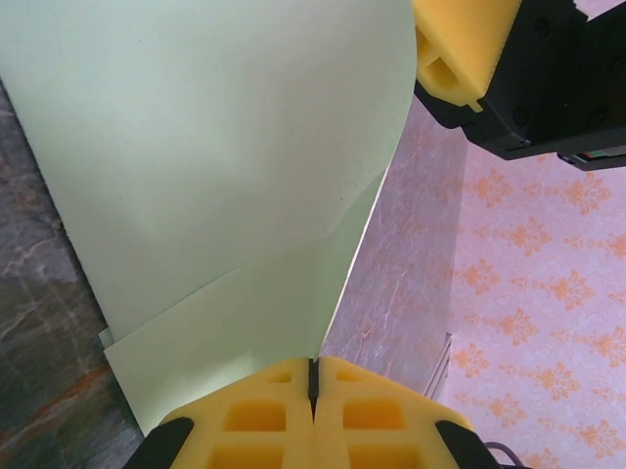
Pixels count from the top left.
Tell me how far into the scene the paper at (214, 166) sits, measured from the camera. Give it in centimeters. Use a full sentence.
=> The z-distance from the camera to the paper at (214, 166) is 8.3 cm.
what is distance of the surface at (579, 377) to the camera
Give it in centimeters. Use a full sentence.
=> From the viewpoint of this photo, the surface at (579, 377) is 56.2 cm away.
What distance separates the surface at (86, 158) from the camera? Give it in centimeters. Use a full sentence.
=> The surface at (86, 158) appears at a camera distance of 6.7 cm.
